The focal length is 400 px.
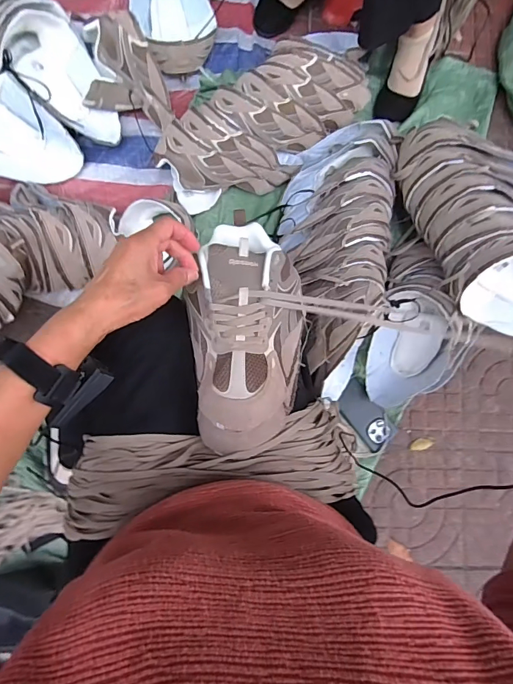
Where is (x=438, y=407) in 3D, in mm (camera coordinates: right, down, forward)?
(406, 145, 909)

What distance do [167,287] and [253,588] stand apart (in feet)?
0.83

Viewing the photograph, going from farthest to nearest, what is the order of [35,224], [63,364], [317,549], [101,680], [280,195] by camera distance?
[280,195], [35,224], [63,364], [317,549], [101,680]

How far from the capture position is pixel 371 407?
0.86 metres

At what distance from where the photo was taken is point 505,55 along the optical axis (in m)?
0.92

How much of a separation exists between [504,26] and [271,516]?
1.23 m

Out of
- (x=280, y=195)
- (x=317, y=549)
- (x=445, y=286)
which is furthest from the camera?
(x=280, y=195)

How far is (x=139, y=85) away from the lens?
0.76m

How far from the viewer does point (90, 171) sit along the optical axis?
82.9 centimetres

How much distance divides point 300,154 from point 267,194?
0.348 feet

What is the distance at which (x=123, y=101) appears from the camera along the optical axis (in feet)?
2.55

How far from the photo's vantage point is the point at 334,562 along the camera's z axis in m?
0.26

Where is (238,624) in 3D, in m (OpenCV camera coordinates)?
(-0.010, 0.151, 0.213)

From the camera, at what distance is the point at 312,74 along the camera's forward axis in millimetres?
755

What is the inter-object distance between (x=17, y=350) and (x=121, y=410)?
18.3cm

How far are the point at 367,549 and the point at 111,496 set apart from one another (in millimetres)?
271

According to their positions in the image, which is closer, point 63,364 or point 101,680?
point 101,680

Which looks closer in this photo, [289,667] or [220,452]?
[289,667]

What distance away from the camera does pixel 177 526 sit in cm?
33.0

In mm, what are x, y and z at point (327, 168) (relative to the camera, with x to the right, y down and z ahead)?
(147, -362, 839)

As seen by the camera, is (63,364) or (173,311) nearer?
(63,364)

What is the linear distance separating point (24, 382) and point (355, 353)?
0.68 meters

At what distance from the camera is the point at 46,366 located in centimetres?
31.3
